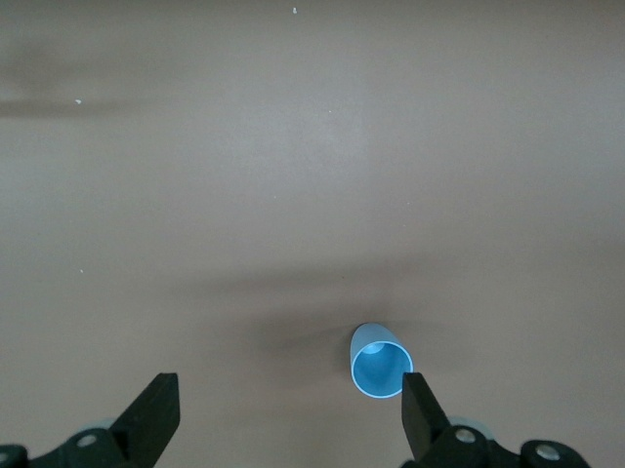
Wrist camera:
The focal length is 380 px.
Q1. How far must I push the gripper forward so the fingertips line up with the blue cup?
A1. 38.7 cm

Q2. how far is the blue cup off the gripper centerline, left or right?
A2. Right by 10.5 cm

